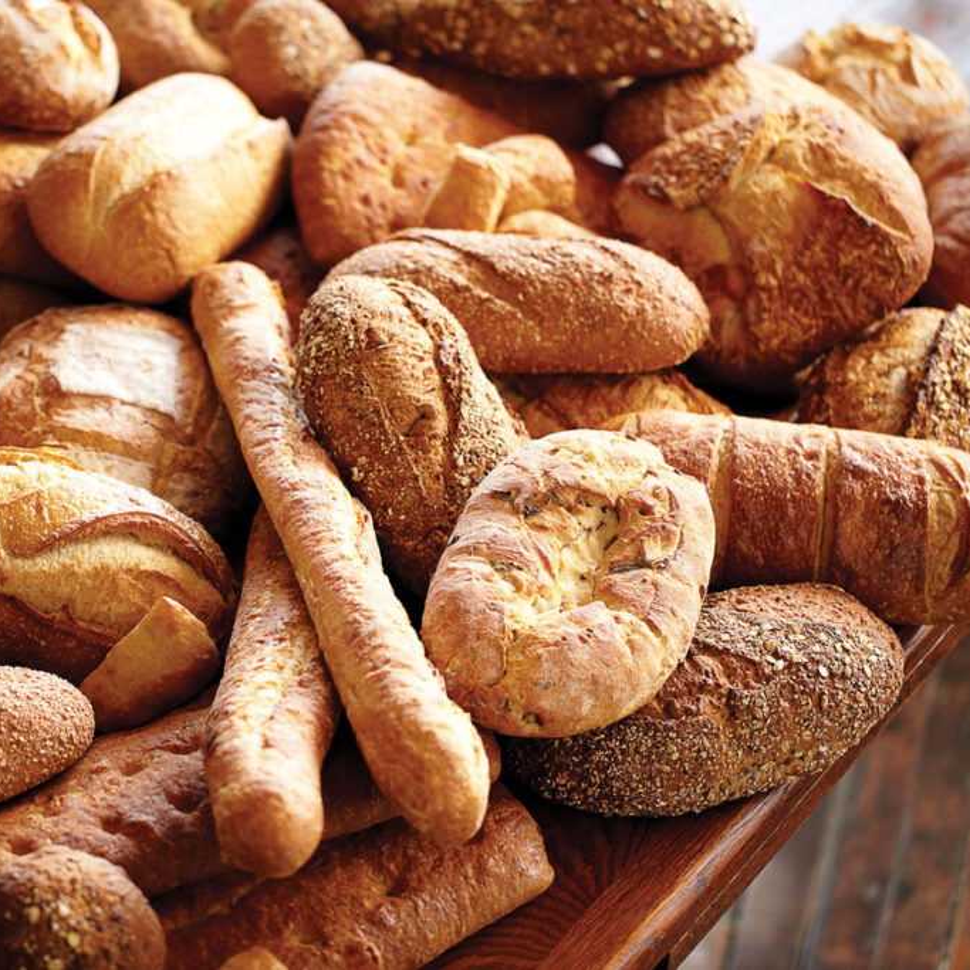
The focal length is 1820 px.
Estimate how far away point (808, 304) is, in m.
1.106
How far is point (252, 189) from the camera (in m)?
1.175
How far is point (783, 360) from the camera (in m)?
1.125
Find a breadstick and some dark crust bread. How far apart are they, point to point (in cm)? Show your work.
Breadstick: at (340, 564), depth ≈ 88.9 cm
Dark crust bread: at (734, 709), depth ≈ 89.4 cm
Difference in the image plane ≈ 20.7 cm
Depth difference = 89.4 - 88.9 = 0.5 cm
Total distance = √(difference in the image plane² + depth difference²) = √(20.7² + 0.5²) = 20.7 cm
